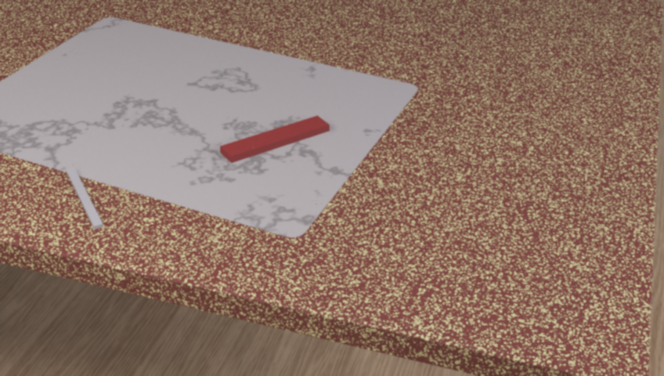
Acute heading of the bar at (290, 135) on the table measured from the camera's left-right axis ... 34 deg
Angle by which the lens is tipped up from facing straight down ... 56 deg
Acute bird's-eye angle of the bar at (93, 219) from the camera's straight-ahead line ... 28 deg
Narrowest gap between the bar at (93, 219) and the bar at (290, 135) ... 14.4 cm
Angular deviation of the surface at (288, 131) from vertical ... 90 deg
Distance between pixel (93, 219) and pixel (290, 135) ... 23.3 cm
